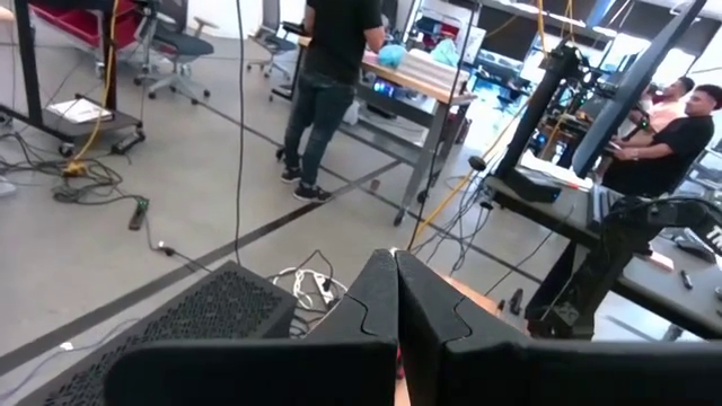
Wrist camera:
<question>Please report the distance between the lens and the surface at (367, 272). Report lengths in m. A rough figure will do. Format: JSON</question>
<answer>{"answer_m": 0.1}</answer>
<question>How far does the surface at (69, 345) lie from the point of view of this shot in m? A rough figure will do. Format: JSON</question>
<answer>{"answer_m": 1.3}</answer>
<question>Is the surface at (351, 181) farther from the camera than the surface at (97, 228)? Format: JSON</question>
<answer>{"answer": true}</answer>
<question>Give me the range from the camera to the surface at (327, 281). Report lengths in m. A rough figure will do. Format: JSON</question>
<answer>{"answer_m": 2.0}</answer>
<question>How far away does the surface at (336, 277) sit from the point where this was shot in m? A rough figure will do. Format: JSON</question>
<answer>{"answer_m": 2.1}</answer>
<question>Taking depth into account, what's the distance between the surface at (336, 277) and the surface at (69, 345) in m? A rough figure will do. Format: JSON</question>
<answer>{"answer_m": 1.2}</answer>
<question>What's the camera depth reading for the surface at (37, 175) in m? A rough figure will do. Format: JSON</question>
<answer>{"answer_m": 2.1}</answer>
